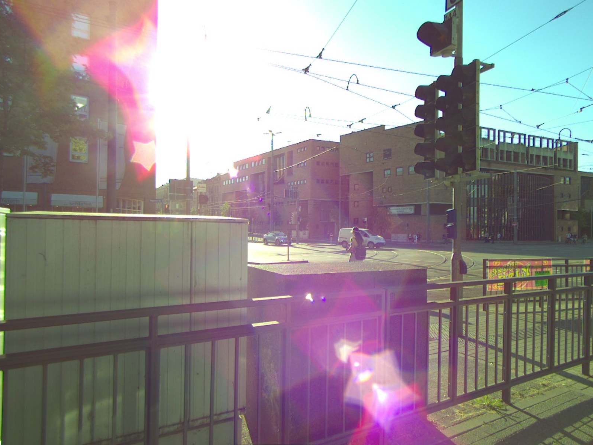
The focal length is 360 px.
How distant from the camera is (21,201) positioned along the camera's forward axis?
2235cm

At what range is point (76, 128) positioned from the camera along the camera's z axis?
12328mm

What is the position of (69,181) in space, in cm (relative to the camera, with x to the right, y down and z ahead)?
(-1552, -271, 2417)

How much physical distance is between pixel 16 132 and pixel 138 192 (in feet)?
53.8

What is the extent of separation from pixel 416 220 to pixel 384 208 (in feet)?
21.4

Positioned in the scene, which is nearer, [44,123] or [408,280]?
[408,280]

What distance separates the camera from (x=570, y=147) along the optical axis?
80622 millimetres

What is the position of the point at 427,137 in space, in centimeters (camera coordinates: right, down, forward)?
(186, -117, 534)

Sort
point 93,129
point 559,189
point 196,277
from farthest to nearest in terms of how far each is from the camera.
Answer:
point 559,189, point 93,129, point 196,277

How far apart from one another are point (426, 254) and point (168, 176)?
71.7ft

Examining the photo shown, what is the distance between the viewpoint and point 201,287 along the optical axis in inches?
373

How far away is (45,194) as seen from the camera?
23.3 m

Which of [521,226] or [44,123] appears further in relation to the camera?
[521,226]

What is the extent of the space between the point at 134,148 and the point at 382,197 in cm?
5202

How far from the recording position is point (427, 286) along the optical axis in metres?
10.2

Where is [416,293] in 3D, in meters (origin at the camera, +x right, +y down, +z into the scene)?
(2.97, 1.69, 9.26)

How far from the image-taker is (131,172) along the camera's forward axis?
86.1 feet

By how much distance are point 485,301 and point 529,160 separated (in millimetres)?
79757

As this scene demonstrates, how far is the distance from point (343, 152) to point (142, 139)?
182ft

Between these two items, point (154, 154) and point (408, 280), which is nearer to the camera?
point (408, 280)

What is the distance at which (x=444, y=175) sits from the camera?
5.22 meters

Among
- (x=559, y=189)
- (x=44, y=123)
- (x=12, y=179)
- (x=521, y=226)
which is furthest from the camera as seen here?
(x=559, y=189)

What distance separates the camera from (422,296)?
878 centimetres
